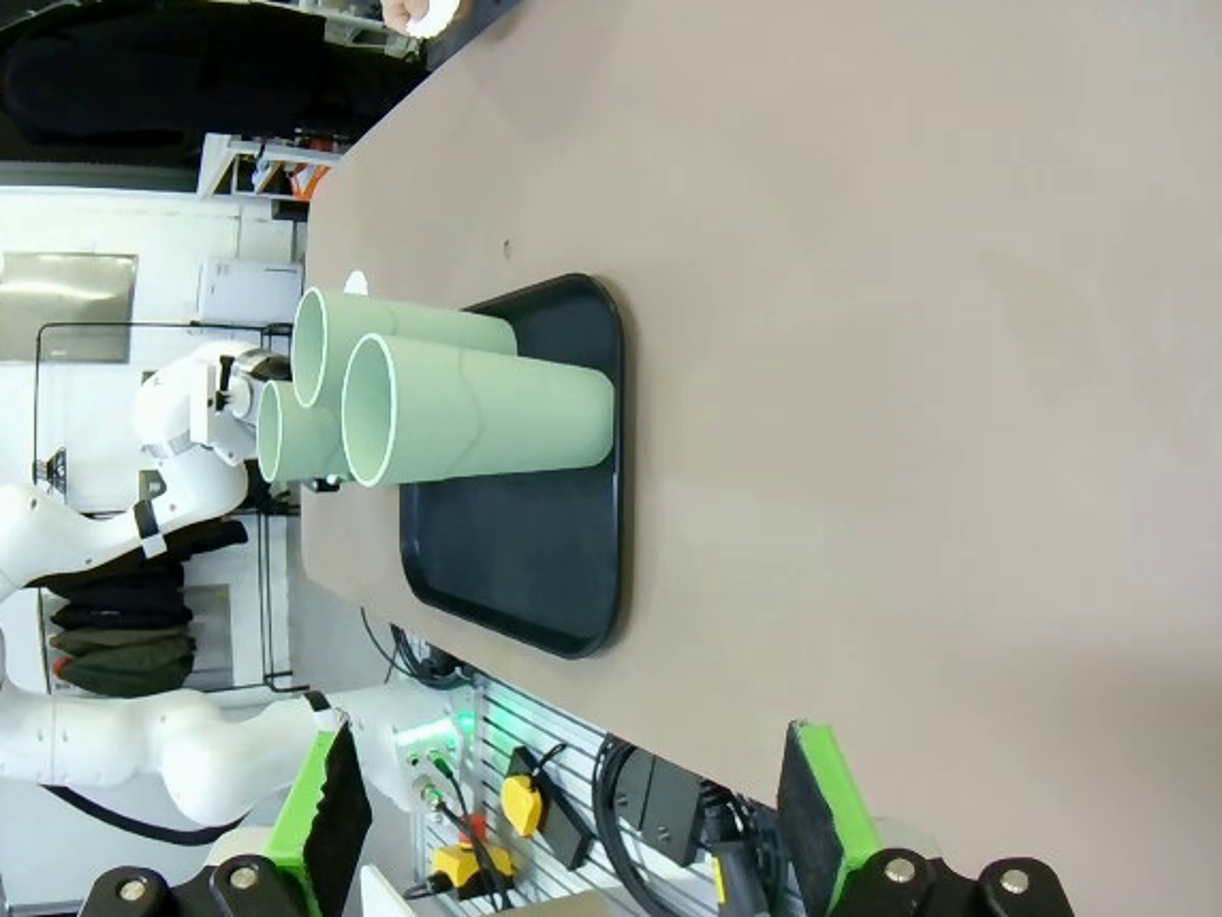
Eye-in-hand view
the tray @ x=513, y=554 vs the cup @ x=432, y=411 farther: The tray.
the cup @ x=432, y=411 span across: 7.1 cm.
the cup @ x=432, y=411 span: 17.0 cm.
